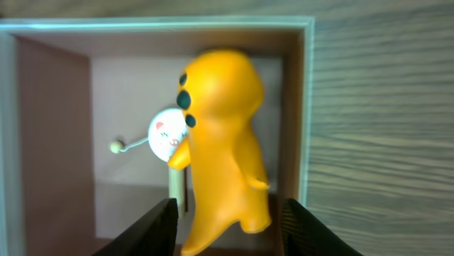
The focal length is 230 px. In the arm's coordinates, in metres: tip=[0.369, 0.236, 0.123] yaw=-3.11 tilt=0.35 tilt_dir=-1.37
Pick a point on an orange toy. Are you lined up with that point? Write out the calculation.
Orange toy: pixel (221, 92)
Going straight down, the gripper lands at: (231, 169)
Gap right in the image ≈ -0.006 m
Gap up in the image ≈ 0.052 m
Image right, in the arm's axes = (cos(yaw), sin(yaw)) = (cos(-3.11), sin(-3.11)) = (-1.000, -0.032)
Image up, in the arm's axes = (-sin(yaw), cos(yaw)) = (0.032, -1.000)
Move = gap right × image right + gap up × image up = -0.006 × (-1.000, -0.032) + 0.052 × (0.032, -1.000) = (0.008, -0.052) m
Goal = tip + move = (0.369, 0.236) + (0.008, -0.052) = (0.377, 0.184) m
Distance to move = √(0.008² + (-0.052)²) = 0.053 m
Lined up (within 0.02 m)? 0.053 ≥ 0.02, so no
